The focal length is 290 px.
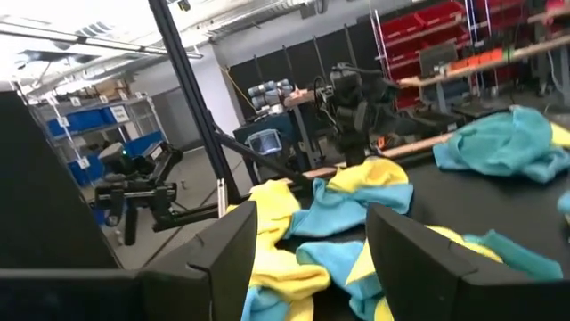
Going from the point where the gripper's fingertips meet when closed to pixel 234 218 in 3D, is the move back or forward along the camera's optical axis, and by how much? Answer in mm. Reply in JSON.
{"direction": "back", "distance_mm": 22}

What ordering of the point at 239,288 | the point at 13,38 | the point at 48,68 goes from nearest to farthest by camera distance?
the point at 239,288 < the point at 13,38 < the point at 48,68

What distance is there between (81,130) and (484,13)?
498.2 centimetres

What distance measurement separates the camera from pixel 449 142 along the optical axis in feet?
2.229

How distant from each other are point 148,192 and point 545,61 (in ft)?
13.484

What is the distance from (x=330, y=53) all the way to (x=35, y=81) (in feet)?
15.333

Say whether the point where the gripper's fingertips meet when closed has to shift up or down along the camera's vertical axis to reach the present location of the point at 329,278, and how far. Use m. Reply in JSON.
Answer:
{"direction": "down", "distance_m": 0.142}

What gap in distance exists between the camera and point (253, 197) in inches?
26.80

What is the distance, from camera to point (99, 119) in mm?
3719

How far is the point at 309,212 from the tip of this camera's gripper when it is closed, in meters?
0.523

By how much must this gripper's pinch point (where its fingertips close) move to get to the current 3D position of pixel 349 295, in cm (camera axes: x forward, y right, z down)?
(28.4, 7.6, 16.5)

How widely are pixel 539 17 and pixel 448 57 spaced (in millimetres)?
876

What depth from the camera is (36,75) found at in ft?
14.618

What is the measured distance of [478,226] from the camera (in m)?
0.443

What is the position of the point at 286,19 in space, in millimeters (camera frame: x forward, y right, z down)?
(4689, 2, -2327)

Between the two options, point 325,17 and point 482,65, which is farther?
point 325,17

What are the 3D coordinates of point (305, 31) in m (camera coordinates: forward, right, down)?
(4.664, 0.306, -2.110)

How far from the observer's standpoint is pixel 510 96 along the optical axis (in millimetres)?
3451

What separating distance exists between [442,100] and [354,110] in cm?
323.1

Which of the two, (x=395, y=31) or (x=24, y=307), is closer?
(x=24, y=307)

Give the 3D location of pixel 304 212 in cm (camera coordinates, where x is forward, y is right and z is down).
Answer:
(61.1, 3.8, 10.8)

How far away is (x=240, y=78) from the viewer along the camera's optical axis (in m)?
4.616

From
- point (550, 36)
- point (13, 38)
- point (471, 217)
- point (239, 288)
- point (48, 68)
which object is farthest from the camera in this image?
point (48, 68)

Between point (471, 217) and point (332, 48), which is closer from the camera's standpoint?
point (471, 217)

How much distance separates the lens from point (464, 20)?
11.898 feet

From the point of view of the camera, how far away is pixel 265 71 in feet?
14.670

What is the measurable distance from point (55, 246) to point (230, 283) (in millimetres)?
2816
